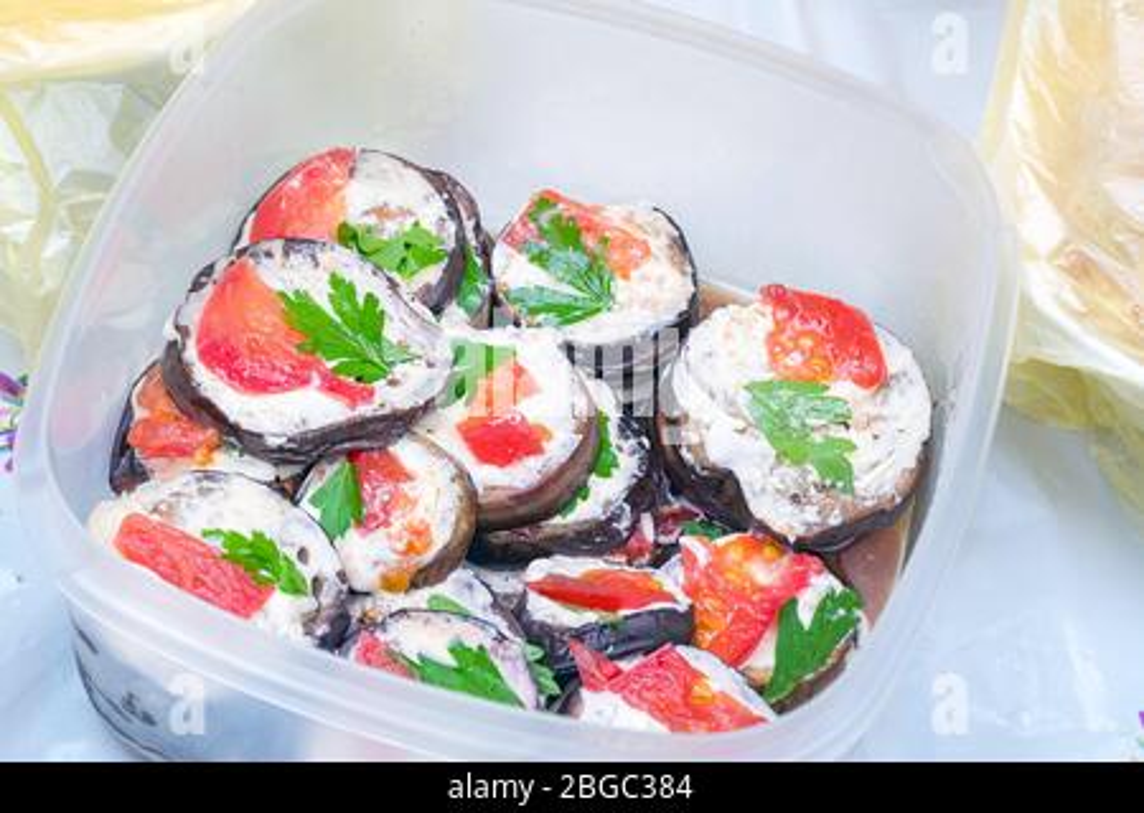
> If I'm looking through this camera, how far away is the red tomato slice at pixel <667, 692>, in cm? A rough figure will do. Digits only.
60
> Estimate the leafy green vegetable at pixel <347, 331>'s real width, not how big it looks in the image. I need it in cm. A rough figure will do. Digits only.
2
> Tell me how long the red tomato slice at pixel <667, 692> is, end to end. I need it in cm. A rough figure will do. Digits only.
5
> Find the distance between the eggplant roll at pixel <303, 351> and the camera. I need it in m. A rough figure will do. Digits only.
0.62
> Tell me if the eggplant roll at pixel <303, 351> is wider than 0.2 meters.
No
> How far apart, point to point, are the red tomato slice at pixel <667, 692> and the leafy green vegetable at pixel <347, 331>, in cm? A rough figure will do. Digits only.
12
